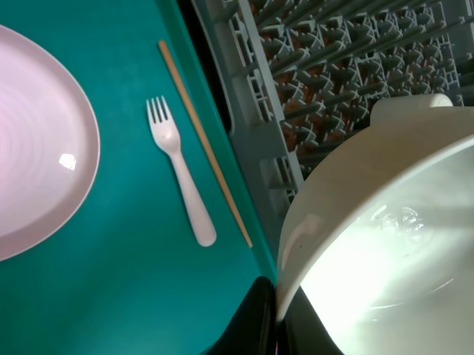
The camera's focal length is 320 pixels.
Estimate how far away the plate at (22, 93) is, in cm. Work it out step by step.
Actual span ≈ 16.5 cm
Edge pixels: (29, 39), (29, 248)
Apparent span = 248 − 39 = 209 px
Depth = focal length × actual span / apparent span = 320 × 16.5 / 209 = 25.3 cm
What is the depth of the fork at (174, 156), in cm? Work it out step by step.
Actual span ≈ 16.1 cm
Edge pixels: (151, 98), (209, 245)
Apparent span = √((209 − 151)² + (245 − 98)²) = 158 px
Depth = focal length × actual span / apparent span = 320 × 16.1 / 158 = 32.6 cm
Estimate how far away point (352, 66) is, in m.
0.445
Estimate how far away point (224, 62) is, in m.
0.310
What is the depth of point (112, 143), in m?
0.298
